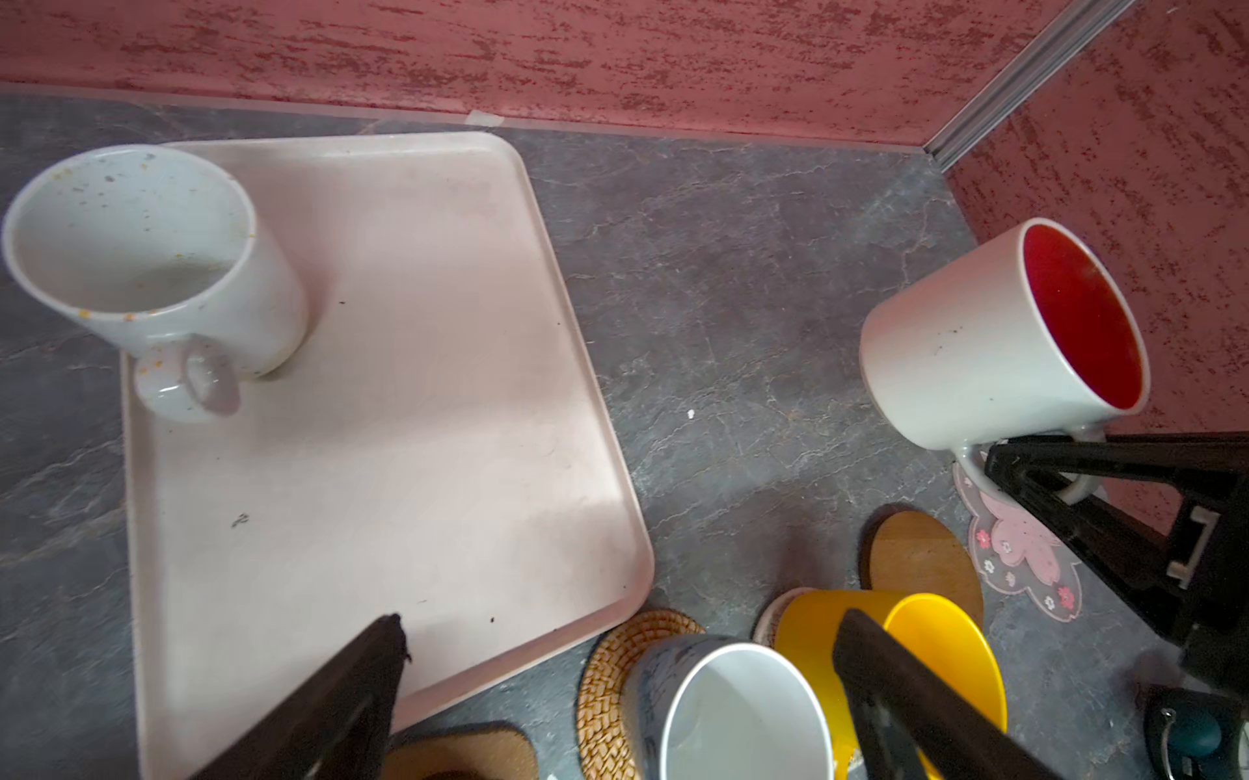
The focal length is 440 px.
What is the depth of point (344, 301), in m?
0.311
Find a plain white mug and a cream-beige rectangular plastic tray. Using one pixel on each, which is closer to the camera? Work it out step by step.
Plain white mug: at (148, 257), depth ≈ 25.1 cm
Cream-beige rectangular plastic tray: at (405, 405), depth ≈ 29.8 cm
Comparison: 25.1 < 29.8
Closer: plain white mug
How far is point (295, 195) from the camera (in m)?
0.327
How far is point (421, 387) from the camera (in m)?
0.305
